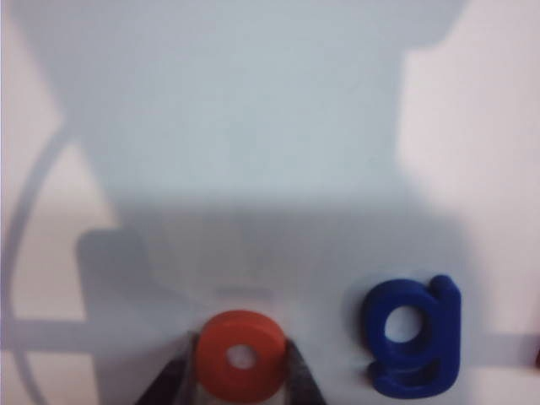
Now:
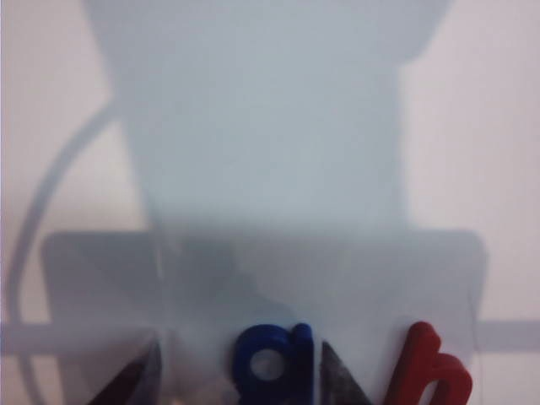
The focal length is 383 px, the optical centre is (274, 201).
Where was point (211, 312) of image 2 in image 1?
[331, 268]
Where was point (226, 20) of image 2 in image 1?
out of view
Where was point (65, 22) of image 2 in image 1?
out of view
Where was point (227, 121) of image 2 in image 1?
[345, 34]
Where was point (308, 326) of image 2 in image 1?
[446, 276]
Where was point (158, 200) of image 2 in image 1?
[266, 141]
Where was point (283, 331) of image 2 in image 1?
[417, 283]
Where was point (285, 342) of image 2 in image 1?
[424, 295]
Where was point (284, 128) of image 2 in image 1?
[416, 34]
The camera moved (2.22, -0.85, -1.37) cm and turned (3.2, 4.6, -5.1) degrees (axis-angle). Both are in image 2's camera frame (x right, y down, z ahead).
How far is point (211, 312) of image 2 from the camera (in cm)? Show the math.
Same point in image 1: (331, 268)
Lens distortion: small
Corrected for the turn = (331, 268) rotated by (-3.2, -4.6, 5.1) degrees = (293, 293)
Shift in x = 293 - 211 = 82 px
Pixels from centre = 293 - 274 = 19 px
Depth = (focal length * move right - pixels from centre * move ahead) / shift = (383 * 2.22 - 19 * (-1.37)) / 82 = (850.26 - (-26.03)) / 82 = 876.29 / 82 = 10.7 cm
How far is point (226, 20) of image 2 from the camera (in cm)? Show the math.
Same point in image 1: out of view, so can't triangulate
Depth: about 8.8 cm
